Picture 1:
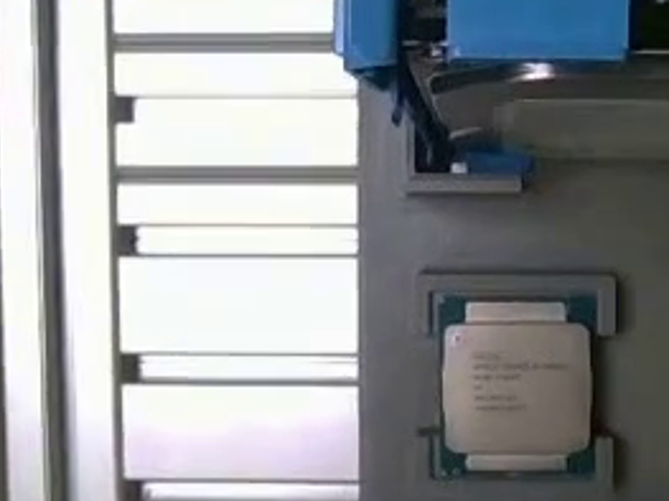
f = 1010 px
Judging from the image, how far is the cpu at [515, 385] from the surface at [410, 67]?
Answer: 14.2 cm
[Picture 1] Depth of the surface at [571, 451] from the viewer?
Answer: 28.0 cm
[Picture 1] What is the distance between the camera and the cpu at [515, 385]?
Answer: 28.1 cm
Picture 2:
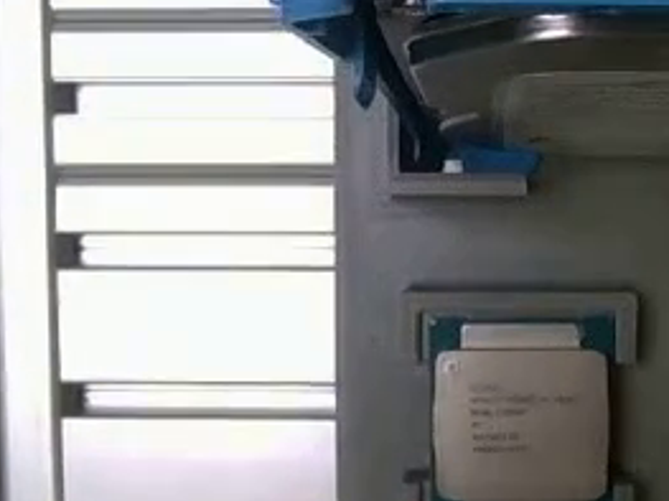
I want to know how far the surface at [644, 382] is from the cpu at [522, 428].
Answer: 3.5 cm
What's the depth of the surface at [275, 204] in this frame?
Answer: 26.5 cm
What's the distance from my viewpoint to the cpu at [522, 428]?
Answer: 23.8 cm
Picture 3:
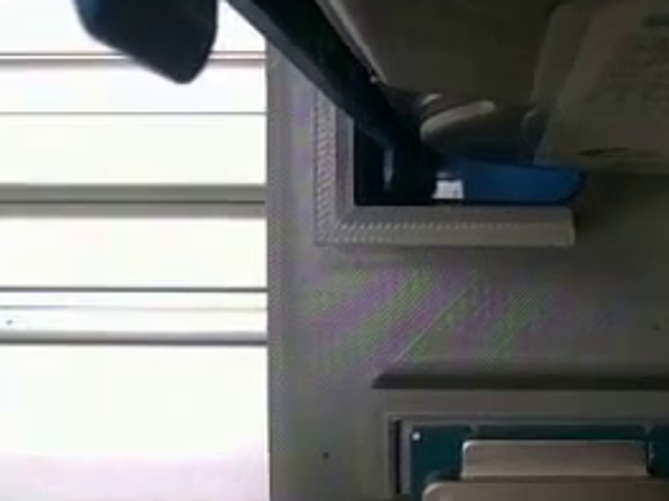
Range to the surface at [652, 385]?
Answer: 15.4 cm
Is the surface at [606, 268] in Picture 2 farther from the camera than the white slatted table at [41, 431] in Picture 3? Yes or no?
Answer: yes
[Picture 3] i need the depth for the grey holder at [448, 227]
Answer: 12.6 cm
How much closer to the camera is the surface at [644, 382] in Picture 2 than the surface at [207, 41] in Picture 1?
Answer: 6.6 cm
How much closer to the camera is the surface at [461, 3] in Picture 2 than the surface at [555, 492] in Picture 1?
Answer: 19.6 cm
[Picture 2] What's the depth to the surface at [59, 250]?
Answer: 27.8 cm
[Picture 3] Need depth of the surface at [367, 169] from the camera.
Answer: 13.2 cm
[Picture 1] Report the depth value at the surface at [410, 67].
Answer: 16.3 cm
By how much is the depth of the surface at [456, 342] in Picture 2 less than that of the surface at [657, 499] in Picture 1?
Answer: 4.6 cm
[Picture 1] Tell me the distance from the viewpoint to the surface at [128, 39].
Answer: 31.5 cm
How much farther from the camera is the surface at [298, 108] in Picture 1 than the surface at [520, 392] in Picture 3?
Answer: 15.4 cm
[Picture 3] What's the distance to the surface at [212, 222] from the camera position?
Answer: 17.5 cm
